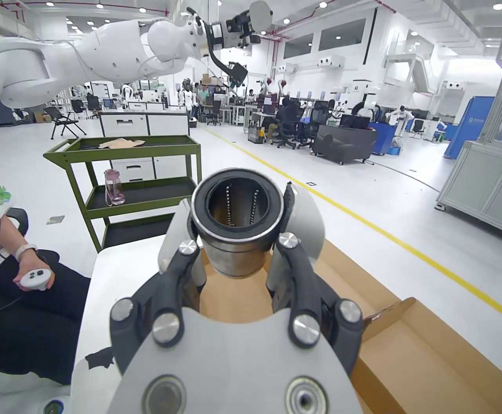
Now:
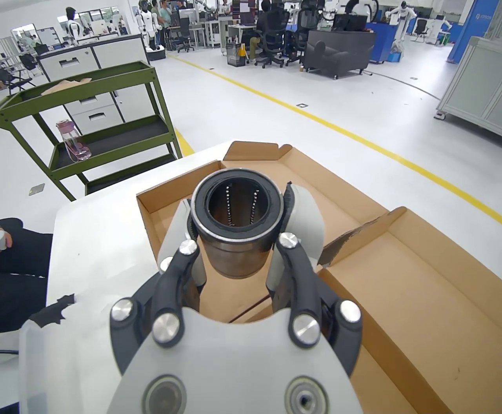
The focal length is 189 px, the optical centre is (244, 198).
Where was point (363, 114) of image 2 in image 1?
[367, 198]
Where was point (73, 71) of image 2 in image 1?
[127, 130]
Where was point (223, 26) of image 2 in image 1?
[248, 111]
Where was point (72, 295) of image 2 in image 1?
hidden
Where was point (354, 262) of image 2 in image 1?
[374, 345]
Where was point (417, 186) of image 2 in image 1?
[423, 274]
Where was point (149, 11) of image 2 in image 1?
[190, 91]
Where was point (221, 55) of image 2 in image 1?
[243, 133]
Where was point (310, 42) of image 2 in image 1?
[320, 133]
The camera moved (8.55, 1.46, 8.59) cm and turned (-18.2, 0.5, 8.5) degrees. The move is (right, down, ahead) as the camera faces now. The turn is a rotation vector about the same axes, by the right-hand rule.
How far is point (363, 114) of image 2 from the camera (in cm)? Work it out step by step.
In image 1: (367, 198)
Lens distortion: too large to triangulate
Estimated depth: about 200.1 cm
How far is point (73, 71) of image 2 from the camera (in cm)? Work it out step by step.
In image 1: (127, 130)
Lens distortion: too large to triangulate
Estimated depth: about 127.2 cm
